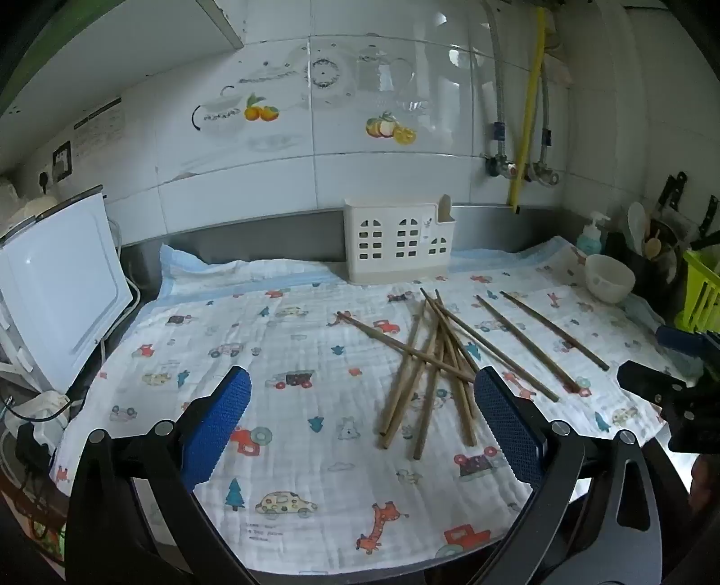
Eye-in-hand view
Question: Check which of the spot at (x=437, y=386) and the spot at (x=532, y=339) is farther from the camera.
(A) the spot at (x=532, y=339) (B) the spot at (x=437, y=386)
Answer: A

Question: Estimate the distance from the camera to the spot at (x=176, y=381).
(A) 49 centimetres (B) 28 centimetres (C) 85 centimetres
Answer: B

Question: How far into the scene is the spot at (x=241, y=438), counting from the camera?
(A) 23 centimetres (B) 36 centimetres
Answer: A

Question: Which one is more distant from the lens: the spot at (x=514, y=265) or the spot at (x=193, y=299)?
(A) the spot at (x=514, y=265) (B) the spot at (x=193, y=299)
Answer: A

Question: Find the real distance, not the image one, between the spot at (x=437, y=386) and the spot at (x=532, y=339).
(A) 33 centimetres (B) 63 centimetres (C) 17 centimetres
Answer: C

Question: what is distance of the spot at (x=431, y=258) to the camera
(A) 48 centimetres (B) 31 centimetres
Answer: A

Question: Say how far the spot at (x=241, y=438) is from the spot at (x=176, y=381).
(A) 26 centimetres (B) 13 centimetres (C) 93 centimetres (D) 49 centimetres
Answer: B

